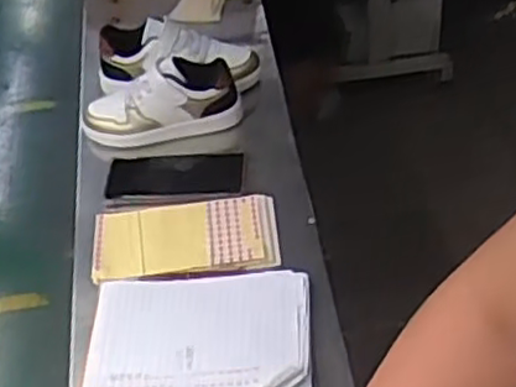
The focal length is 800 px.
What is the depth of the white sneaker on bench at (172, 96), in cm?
99.5
